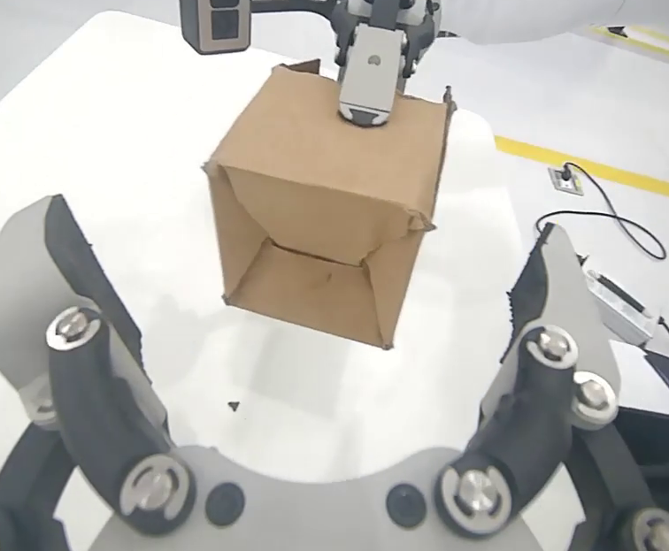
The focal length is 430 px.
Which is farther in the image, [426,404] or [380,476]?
[426,404]

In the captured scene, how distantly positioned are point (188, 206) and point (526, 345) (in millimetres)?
367

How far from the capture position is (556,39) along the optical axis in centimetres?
234.9

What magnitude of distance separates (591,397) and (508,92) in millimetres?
2167

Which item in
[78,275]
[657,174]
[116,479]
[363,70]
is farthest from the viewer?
[657,174]

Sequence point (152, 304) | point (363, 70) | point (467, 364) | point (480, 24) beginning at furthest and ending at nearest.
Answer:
1. point (467, 364)
2. point (152, 304)
3. point (480, 24)
4. point (363, 70)

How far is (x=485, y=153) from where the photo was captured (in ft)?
1.87

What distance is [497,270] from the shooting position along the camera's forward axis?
18.03 inches

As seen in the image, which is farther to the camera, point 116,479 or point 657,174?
point 657,174

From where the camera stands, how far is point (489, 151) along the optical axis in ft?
1.89

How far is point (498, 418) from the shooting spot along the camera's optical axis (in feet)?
0.25

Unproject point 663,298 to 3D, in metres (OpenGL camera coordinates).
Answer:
(1.053, -0.076, -1.373)

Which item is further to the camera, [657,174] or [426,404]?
[657,174]

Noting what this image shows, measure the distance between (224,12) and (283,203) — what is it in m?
0.14

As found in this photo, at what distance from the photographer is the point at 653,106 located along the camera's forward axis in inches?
83.28

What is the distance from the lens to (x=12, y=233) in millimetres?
84

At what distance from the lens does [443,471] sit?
65 mm

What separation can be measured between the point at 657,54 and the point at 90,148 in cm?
347.6

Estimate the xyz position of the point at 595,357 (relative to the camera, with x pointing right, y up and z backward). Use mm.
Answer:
(54, -17, -90)

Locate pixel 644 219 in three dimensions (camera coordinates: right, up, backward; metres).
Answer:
(1.167, 0.204, -1.574)

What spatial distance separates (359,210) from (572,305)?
6.5 cm

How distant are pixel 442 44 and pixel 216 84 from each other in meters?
1.94

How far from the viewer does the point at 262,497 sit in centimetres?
6.4
